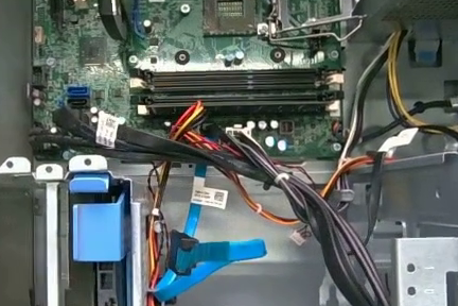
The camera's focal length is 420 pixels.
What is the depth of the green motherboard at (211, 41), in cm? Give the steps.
Physical size ≈ 24.0 cm
Edge pixels: (34, 40), (341, 43)
Size in pixels = √((341 - 34)² + (43 - 40)²) = 307 px
Distance = focal length · physical size / size in pixels = 420 · 24.0 / 307 = 32.8 cm
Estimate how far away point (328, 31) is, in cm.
31.7
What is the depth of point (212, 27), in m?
0.330
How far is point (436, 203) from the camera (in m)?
0.208
